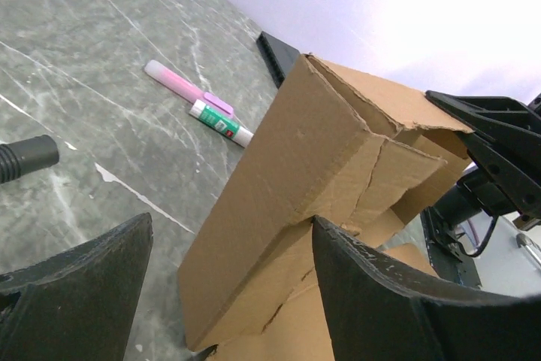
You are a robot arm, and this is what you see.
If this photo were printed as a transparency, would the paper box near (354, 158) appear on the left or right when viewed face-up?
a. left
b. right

b.

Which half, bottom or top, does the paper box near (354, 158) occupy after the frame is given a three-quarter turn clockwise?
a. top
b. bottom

a.

